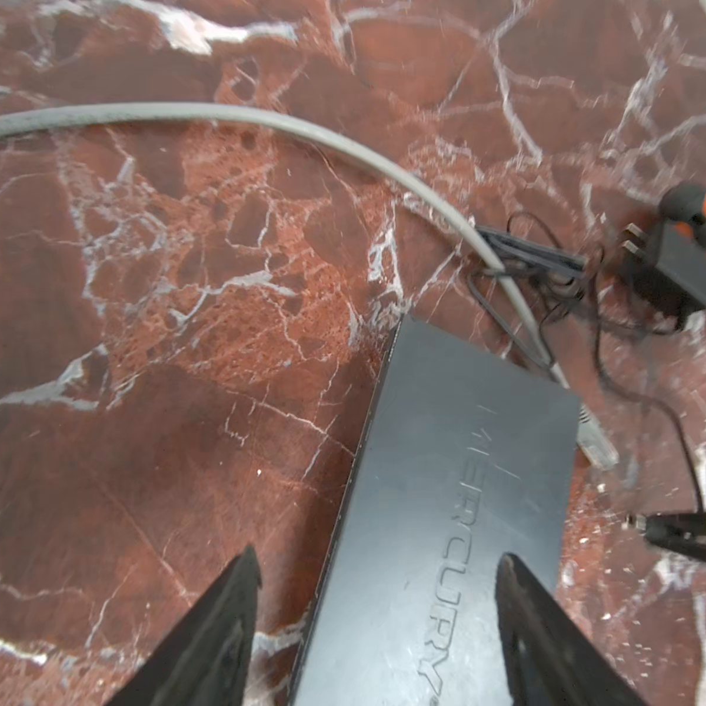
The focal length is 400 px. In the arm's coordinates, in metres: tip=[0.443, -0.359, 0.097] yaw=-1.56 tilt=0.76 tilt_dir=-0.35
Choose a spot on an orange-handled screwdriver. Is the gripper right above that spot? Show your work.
Orange-handled screwdriver: pixel (702, 212)
Spot straight below the gripper: (310, 524)
Error right in the picture ≈ 0.242 m
Error up in the picture ≈ 0.167 m
Picture right, in the arm's axes = (cos(yaw), sin(yaw)) = (cos(-1.56), sin(-1.56)) = (0.011, -1.000)
Picture up, in the arm's axes = (-sin(yaw), cos(yaw)) = (1.000, 0.011)
Move = error right × picture right + error up × picture up = 0.242 × (0.011, -1.000) + 0.167 × (1.000, 0.011) = (0.170, -0.240) m
New position = tip + move = (0.443, -0.359) + (0.170, -0.240) = (0.613, -0.599) m
Length of the move = √(0.170² + (-0.240)²) = 0.294 m
Lined up (within 0.02 m)? 0.294 ≥ 0.02, so no
